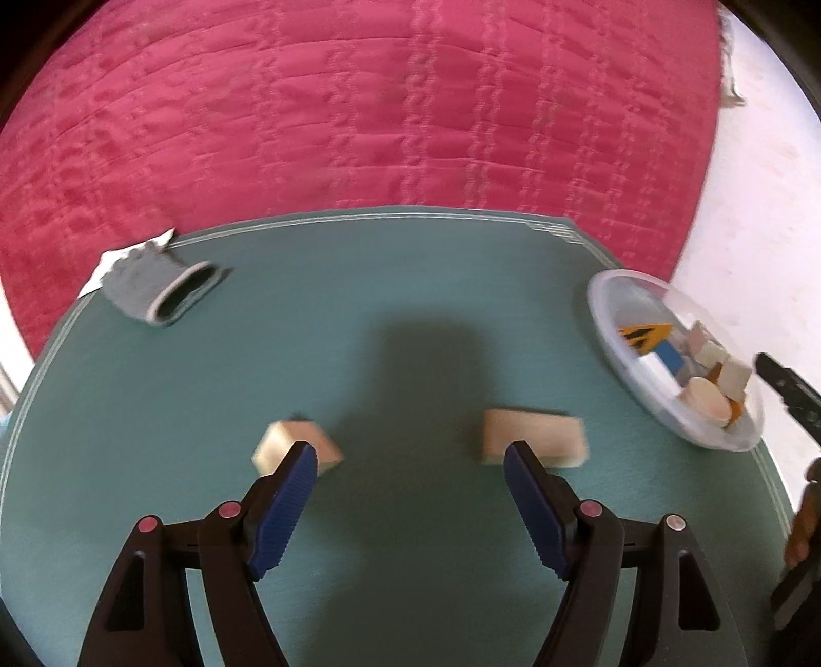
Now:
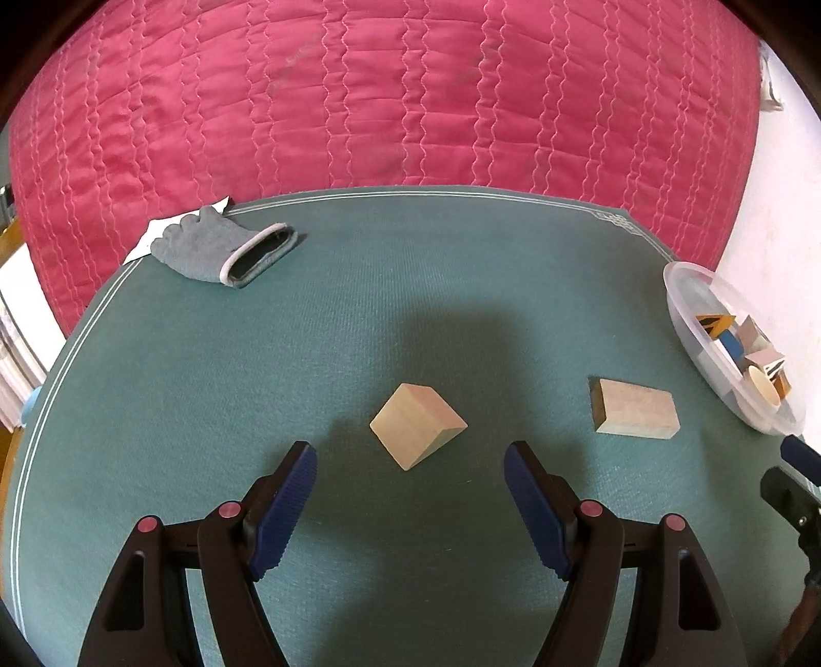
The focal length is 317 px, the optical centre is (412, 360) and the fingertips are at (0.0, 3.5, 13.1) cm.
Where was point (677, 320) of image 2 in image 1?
[601, 335]
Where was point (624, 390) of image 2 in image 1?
[514, 419]
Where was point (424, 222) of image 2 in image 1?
[348, 248]
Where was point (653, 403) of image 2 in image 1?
[553, 431]
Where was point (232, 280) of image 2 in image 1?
[160, 319]
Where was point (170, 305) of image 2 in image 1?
[114, 341]
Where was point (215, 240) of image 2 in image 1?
[150, 278]
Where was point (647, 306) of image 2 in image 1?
[576, 321]
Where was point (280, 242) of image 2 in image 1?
[205, 279]
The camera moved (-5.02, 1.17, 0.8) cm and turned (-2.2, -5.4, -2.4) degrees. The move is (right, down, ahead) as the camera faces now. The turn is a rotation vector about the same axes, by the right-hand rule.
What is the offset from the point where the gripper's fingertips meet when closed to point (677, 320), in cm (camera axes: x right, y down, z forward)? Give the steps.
Match in image 1: (601, 335)
Lens distortion: too large to triangulate
Depth ≈ 19.0 cm
Right of the camera ≈ 21.6 cm
Down from the camera ≈ -3.3 cm
Offset = (right, down, depth) - fingertips = (21.6, -3.3, 19.0) - (0.0, 3.5, 13.1) = (21.6, -6.8, 5.9) cm
Between the fingers? no
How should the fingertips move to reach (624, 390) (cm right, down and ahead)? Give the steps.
Match in image 1: (514, 419)
Lens distortion: too large to triangulate
Depth ≈ 15.2 cm
Right of the camera ≈ 12.1 cm
Down from the camera ≈ 1.7 cm
Offset = (right, down, depth) - fingertips = (12.1, 1.7, 15.2) - (0.0, 3.5, 13.1) = (12.1, -1.8, 2.1) cm
Between the fingers? no
